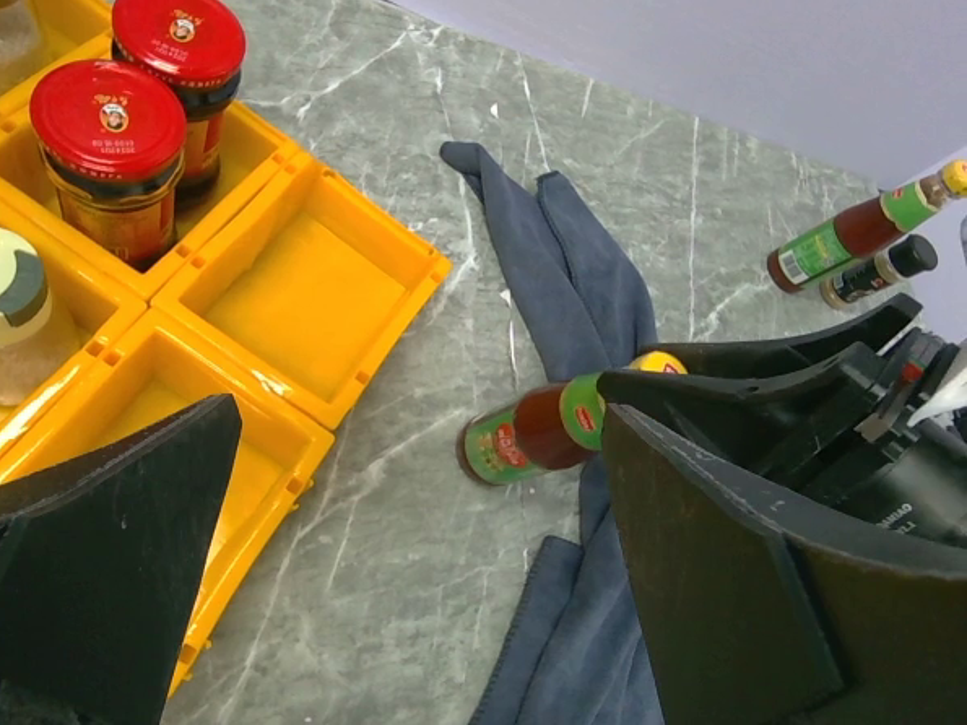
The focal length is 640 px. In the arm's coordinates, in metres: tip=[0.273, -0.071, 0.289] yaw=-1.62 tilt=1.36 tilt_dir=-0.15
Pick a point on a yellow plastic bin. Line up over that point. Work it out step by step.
Yellow plastic bin: pixel (304, 293)
Going straight down, the gripper lands at: (265, 536)
Gap right in the image ≈ 0.015 m
Gap up in the image ≈ 0.178 m
Image right, in the arm's axes = (cos(yaw), sin(yaw)) = (cos(-1.62), sin(-1.62)) = (-0.049, -0.999)
Image up, in the arm's axes = (-sin(yaw), cos(yaw)) = (0.999, -0.049)
Move = gap right · image right + gap up · image up = 0.015 · (-0.049, -0.999) + 0.178 · (0.999, -0.049) = (0.177, -0.024) m
New position = tip + move = (0.273, -0.071) + (0.177, -0.024) = (0.450, -0.095) m
Length of the move = √(0.177² + (-0.024)²) = 0.179 m
Lined up before moving (within 0.02 m)? 0.179 ≥ 0.02, so no
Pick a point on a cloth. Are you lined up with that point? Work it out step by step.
Cloth: pixel (574, 660)
Going straight down, the gripper lands at: (265, 536)
Gap right in the image ≈ 0.217 m
Gap up in the image ≈ -0.053 m
Image right, in the arm's axes = (cos(yaw), sin(yaw)) = (cos(-1.62), sin(-1.62)) = (-0.049, -0.999)
Image up, in the arm's axes = (-sin(yaw), cos(yaw)) = (0.999, -0.049)
Move = gap right · image right + gap up · image up = 0.217 · (-0.049, -0.999) + (-0.053) · (0.999, -0.049) = (-0.064, -0.214) m
New position = tip + move = (0.273, -0.071) + (-0.064, -0.214) = (0.209, -0.285) m
Length of the move = √((-0.064)² + (-0.214)²) = 0.223 m
Lined up (within 0.02 m)? 0.223 ≥ 0.02, so no
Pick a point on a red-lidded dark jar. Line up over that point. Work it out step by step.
Red-lidded dark jar: pixel (109, 122)
Going straight down, the gripper lands at: (265, 536)
Gap right in the image ≈ -0.107 m
Gap up in the image ≈ 0.167 m
Image right, in the arm's axes = (cos(yaw), sin(yaw)) = (cos(-1.62), sin(-1.62)) = (-0.049, -0.999)
Image up, in the arm's axes = (-sin(yaw), cos(yaw)) = (0.999, -0.049)
Move = gap right · image right + gap up · image up = -0.107 · (-0.049, -0.999) + 0.167 · (0.999, -0.049) = (0.172, 0.099) m
New position = tip + move = (0.273, -0.071) + (0.172, 0.099) = (0.445, 0.028) m
Length of the move = √(0.172² + 0.099²) = 0.198 m
Lined up before moving (within 0.02 m)? 0.198 ≥ 0.02, so no
